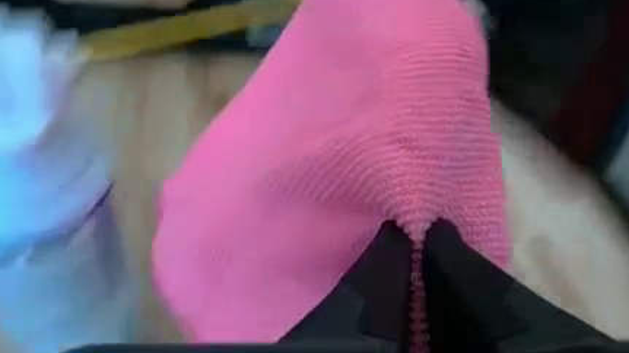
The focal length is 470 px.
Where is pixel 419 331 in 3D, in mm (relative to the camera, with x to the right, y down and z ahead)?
(20, 30, 90)

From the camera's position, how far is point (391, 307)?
66mm

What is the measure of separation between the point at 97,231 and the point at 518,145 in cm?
44.5

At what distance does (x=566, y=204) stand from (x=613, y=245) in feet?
0.188

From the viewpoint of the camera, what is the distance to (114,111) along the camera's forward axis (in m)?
0.449

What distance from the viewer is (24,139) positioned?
16.7 centimetres

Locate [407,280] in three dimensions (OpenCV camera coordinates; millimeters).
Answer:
(15, 17, 77)

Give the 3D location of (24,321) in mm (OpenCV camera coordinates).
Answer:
(-121, 61, 217)

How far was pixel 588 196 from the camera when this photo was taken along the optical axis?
0.467 meters

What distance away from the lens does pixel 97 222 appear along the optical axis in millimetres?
197

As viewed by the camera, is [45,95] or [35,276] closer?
[45,95]

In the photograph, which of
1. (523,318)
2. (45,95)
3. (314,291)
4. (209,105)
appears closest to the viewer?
(523,318)

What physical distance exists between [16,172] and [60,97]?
2.9cm

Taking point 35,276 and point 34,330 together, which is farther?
point 34,330

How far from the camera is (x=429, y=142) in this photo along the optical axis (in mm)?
104

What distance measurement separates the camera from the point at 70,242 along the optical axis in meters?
0.191

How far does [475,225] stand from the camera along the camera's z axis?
10.5 centimetres

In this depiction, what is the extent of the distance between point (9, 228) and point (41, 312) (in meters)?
0.054

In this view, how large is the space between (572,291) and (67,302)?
366mm

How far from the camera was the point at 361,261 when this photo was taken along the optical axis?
0.081 meters

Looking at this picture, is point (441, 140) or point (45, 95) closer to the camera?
point (441, 140)

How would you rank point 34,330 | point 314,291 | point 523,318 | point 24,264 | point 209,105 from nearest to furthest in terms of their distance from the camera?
point 523,318
point 314,291
point 24,264
point 34,330
point 209,105
